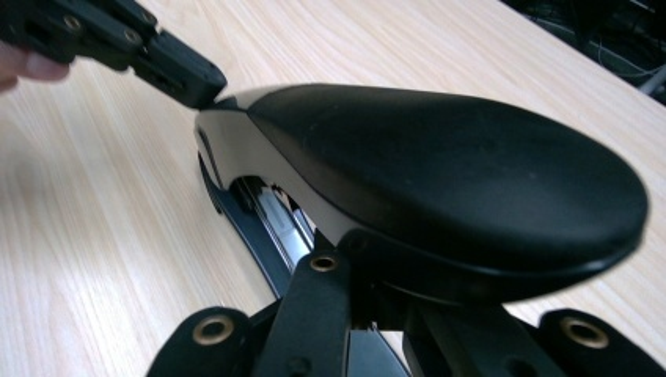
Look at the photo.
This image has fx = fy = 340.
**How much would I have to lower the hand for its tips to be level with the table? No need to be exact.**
I'd estimate 120mm.

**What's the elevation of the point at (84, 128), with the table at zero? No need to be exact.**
It's 0mm up.

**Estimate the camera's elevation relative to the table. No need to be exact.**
The camera is at 218mm.

